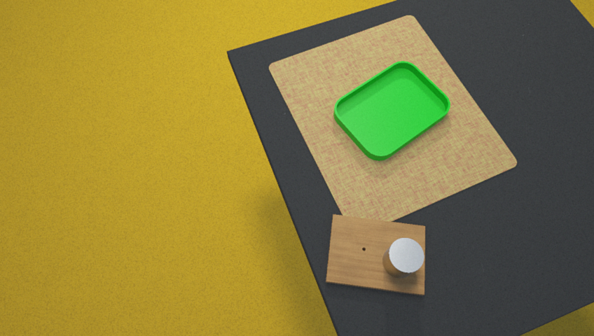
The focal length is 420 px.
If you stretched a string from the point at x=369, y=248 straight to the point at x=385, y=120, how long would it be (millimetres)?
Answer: 255 millimeters
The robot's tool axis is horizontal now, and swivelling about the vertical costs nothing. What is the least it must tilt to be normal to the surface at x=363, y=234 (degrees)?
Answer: 90 degrees
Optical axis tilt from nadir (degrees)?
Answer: 24 degrees
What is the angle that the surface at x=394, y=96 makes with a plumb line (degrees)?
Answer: 90 degrees
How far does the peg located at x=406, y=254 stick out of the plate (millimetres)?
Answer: 56 millimeters
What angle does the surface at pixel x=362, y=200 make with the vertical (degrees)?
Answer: 90 degrees
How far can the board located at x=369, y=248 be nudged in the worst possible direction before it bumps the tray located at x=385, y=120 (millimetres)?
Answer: 118 millimeters
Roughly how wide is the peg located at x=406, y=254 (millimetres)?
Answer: 54 millimeters
